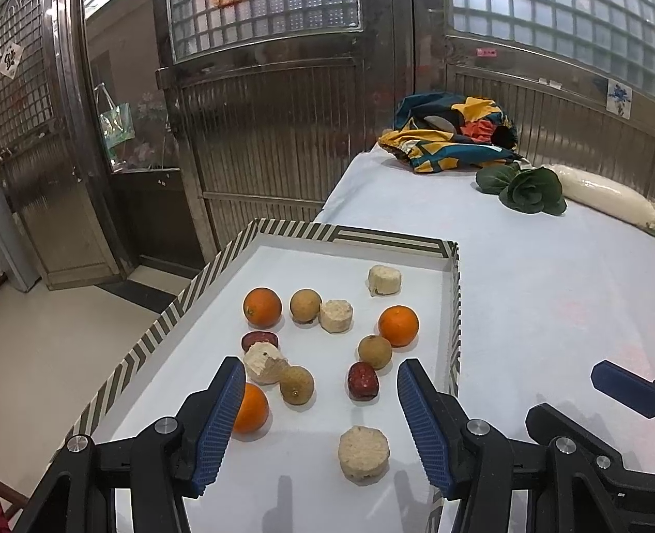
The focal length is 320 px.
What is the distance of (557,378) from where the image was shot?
20.1cm

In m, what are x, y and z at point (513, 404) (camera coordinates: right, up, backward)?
(0.138, -0.099, -0.190)

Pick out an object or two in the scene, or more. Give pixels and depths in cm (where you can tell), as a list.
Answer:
- white radish [608,200]
- striped tray [200,285]: 27.7 cm
- green leafy vegetable [528,189]: 45.2 cm

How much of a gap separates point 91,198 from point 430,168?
1.71 metres

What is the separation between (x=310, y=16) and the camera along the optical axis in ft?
2.11

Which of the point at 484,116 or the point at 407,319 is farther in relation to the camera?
the point at 484,116

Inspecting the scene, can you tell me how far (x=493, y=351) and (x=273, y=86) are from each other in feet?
2.80

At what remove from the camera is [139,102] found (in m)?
1.31

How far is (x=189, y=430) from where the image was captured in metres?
0.07

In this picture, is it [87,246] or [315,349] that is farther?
[87,246]

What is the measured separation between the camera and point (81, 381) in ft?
3.51

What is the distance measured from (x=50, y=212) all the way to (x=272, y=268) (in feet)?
6.45

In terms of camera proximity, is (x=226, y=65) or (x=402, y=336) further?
(x=226, y=65)

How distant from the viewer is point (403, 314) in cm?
23.6

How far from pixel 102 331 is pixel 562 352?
179.2 cm

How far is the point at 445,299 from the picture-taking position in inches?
11.18

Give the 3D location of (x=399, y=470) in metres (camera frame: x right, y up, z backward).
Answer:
(0.045, -0.123, -0.162)

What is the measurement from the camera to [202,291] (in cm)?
28.1
